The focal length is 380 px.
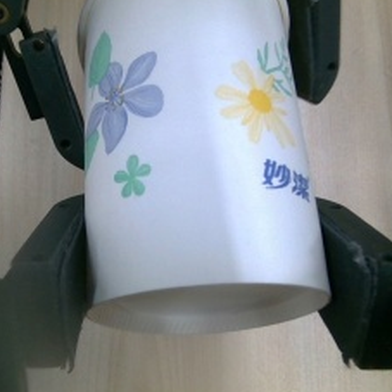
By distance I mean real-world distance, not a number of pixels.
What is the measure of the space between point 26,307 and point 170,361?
120mm

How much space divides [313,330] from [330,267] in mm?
102

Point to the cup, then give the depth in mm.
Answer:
[194,183], 63 mm

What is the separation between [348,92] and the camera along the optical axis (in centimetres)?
18.5

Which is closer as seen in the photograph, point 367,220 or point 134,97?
point 134,97

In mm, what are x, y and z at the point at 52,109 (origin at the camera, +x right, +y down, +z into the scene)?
(-40, -24, 101)

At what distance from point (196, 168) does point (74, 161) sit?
2.25 inches

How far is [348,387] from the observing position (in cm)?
16.4

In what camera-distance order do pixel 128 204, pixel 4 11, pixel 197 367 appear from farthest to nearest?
pixel 197 367
pixel 4 11
pixel 128 204

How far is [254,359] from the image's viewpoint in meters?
0.17

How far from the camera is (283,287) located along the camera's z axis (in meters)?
0.07

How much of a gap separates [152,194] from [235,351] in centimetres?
12.6

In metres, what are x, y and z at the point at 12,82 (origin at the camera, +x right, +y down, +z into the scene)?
(-0.094, -0.058, 0.184)

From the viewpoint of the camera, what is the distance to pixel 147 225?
0.06 metres

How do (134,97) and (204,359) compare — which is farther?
(204,359)

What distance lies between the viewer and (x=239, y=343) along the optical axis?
167mm

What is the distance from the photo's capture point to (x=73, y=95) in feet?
0.34

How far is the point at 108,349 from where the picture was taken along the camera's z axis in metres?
0.17
